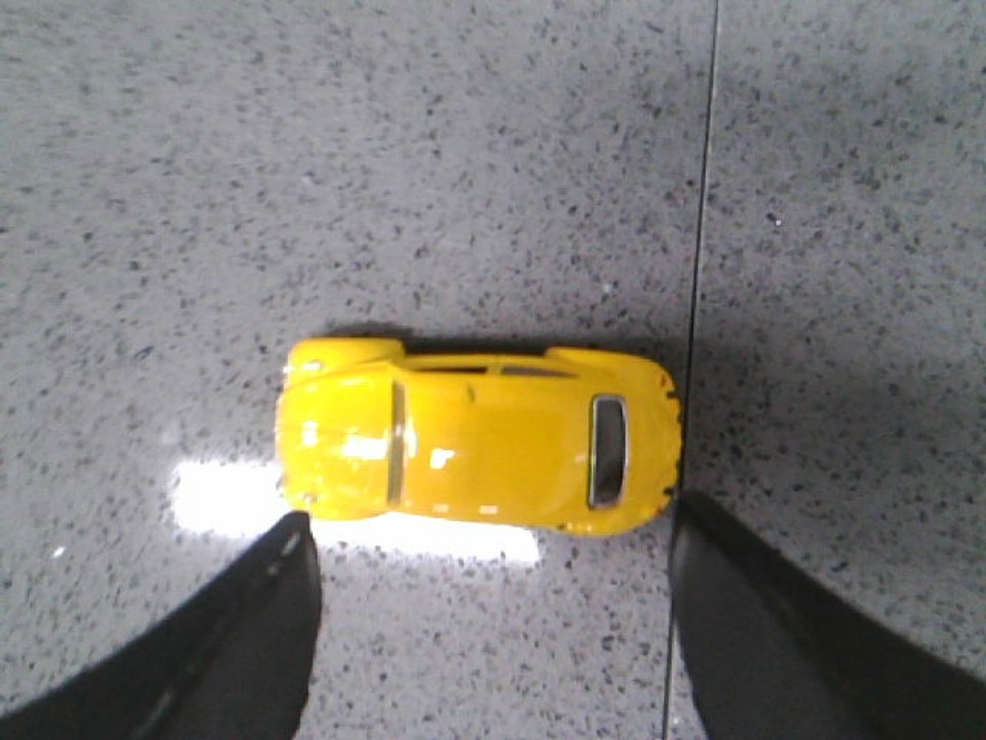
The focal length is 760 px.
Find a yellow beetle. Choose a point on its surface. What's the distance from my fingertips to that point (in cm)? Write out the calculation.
Where the fingertips would meet: pixel (507, 560), depth ≈ 11.7 cm
Yellow beetle: pixel (560, 438), depth ≈ 17.5 cm
Ahead = object depth − fingertip depth = 17.5 − 11.7 = 5.8 cm
Right of the fingertips ≈ 1.4 cm
Down from the fingertips ≈ -1.2 cm
Total distance = √(ahead² + right² + down²) = √(5.8² + 1.4² + (-1.2)²) = 6.1 cm
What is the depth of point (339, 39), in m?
0.216
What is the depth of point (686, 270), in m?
0.207
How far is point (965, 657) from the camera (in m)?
0.201
